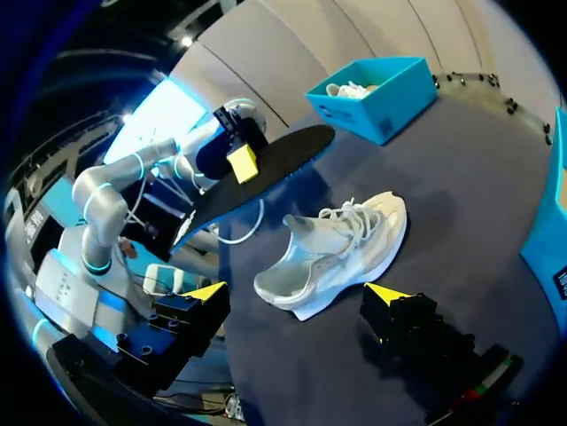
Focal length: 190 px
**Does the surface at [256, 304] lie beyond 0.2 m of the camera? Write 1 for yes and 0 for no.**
1

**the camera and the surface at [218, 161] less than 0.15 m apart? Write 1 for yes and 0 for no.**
0

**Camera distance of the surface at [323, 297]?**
around 0.290 m

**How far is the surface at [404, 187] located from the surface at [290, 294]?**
around 0.299 m

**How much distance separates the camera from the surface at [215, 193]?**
around 0.200 m

